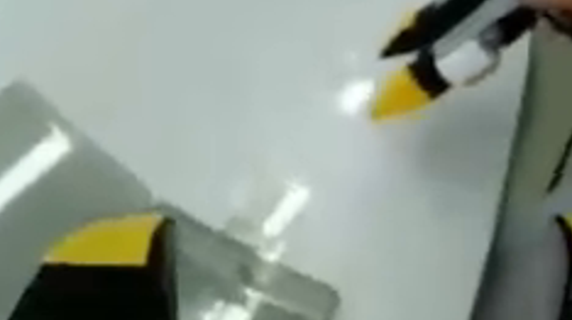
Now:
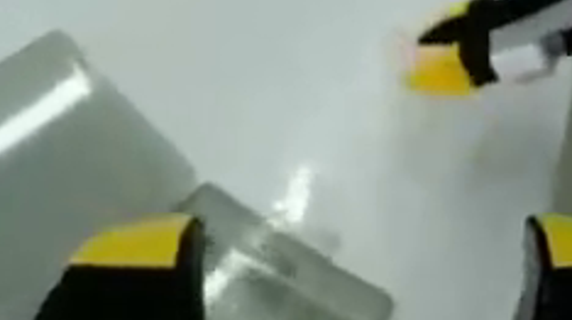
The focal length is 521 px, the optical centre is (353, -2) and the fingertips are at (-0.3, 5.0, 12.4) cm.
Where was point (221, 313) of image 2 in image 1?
out of view
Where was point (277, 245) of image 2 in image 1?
[237, 255]
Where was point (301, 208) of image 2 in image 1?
[257, 219]
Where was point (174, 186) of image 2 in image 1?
[138, 207]
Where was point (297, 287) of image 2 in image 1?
[256, 290]
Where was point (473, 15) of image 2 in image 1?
[420, 27]
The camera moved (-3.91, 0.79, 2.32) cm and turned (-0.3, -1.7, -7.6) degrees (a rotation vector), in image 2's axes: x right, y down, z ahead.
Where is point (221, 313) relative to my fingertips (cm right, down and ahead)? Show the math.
Match in image 1: out of view, so can't triangulate
Estimated depth ≈ 19.8 cm
Right of the camera ≈ -6.0 cm
Down from the camera ≈ 14.2 cm
Offset = (right, down, depth) − fingertips = (-6.0, 14.2, 19.8) − (-0.3, 5.0, 12.4) = (-5.7, 9.2, 7.4) cm
Between the fingers? no
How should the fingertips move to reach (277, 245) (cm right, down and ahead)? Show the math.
Match in image 1: (237, 255)
Lens distortion: too large to triangulate
Estimated depth ≈ 23.2 cm
Right of the camera ≈ -3.7 cm
Down from the camera ≈ 12.0 cm
Offset = (right, down, depth) − fingertips = (-3.7, 12.0, 23.2) − (-0.3, 5.0, 12.4) = (-3.4, 7.0, 10.8) cm
Between the fingers? no
